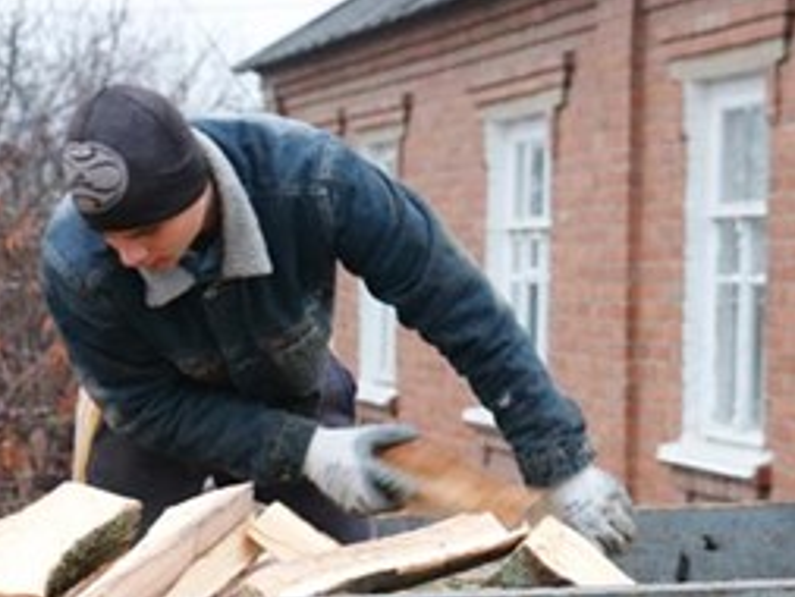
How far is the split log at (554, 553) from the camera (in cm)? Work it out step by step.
Opposite edges: (489, 579), (635, 580)
Real size ≈ 19.5 cm
Size in pixels = sqrt((635 - 489)^2 + (580 - 579)^2) = 146 px
Focal length ≈ 2450 px
Depth = focal length * real size / size in pixels = 2450 * 19.5 / 146 = 327.2 cm
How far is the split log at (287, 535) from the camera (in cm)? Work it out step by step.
Opposite edges: (262, 507), (329, 552)
Real size ≈ 12.0 cm
Size in pixels = sqrt((329 - 262)^2 + (552 - 507)^2) = 81 px
Depth = focal length * real size / size in pixels = 2450 * 12.0 / 81 = 363.0 cm
